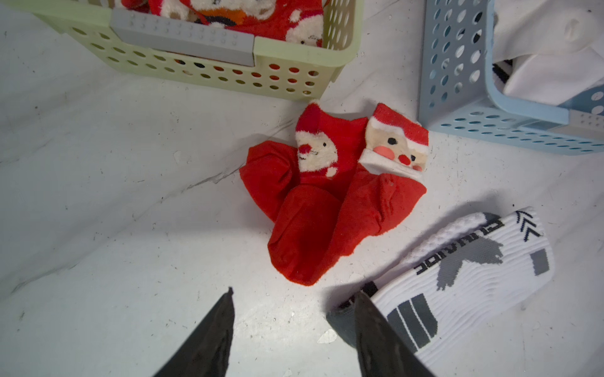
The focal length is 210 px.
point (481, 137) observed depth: 8.7 inches
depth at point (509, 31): 7.5 inches
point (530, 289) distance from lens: 8.1 inches
